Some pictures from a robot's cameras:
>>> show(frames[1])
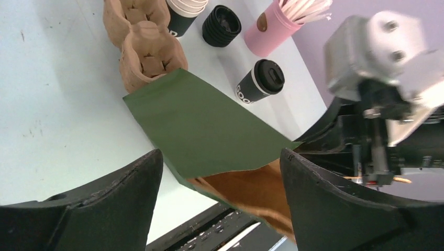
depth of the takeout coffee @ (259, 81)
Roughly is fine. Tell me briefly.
Depth: 519mm.
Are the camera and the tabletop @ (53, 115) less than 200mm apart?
no
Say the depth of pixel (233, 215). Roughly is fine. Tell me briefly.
Depth: 503mm.
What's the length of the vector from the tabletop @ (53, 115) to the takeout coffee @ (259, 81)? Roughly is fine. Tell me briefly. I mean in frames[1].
Straight line: 412mm.
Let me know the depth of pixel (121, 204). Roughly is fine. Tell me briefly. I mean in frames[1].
Estimated at 88mm.
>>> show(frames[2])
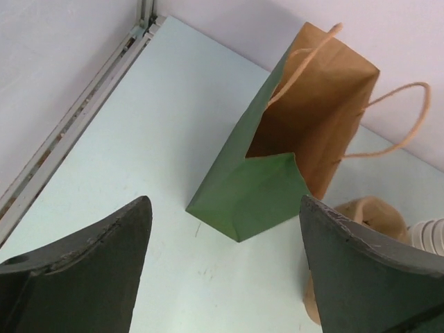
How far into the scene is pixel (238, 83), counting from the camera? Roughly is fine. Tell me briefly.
It's 633mm away.
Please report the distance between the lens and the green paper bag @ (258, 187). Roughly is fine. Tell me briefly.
The camera is 349mm from the green paper bag @ (258, 187).
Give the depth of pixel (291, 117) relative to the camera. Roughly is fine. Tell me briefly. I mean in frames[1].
705mm from the camera.
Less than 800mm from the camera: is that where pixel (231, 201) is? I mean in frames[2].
yes
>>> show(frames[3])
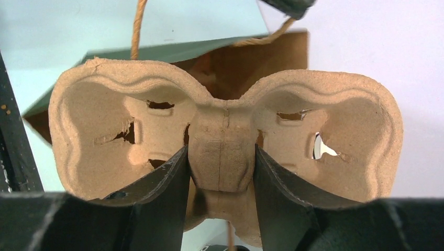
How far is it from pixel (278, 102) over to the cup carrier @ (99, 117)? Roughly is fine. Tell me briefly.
Just about 121mm.
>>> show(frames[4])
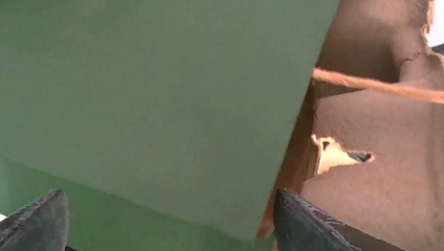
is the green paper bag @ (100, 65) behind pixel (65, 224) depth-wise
yes
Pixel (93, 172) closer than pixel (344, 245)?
no
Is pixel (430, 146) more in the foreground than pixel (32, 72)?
yes
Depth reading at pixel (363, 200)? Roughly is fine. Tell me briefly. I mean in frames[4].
The camera is 140mm from pixel (363, 200).
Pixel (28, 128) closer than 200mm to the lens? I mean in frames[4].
yes
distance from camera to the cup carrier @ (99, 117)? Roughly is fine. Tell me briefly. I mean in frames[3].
Somewhere near 155mm.
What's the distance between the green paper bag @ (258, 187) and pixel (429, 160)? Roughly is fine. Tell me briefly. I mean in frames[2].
Somewhere around 593mm.
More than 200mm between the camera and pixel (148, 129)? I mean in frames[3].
no
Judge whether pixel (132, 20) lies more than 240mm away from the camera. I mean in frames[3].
yes
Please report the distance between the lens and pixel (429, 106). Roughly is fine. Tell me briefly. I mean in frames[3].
Looks like 508mm.
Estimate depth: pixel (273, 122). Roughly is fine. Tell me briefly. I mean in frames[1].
Depth: 658mm.
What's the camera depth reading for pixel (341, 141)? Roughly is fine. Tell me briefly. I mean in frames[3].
I'd say 154mm.
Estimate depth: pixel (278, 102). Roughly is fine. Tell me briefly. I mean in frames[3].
It's roughly 137mm from the lens.
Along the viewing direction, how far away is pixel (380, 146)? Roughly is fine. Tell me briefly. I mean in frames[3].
It's about 132mm away.
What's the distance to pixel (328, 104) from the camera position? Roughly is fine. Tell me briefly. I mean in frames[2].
Around 445mm.
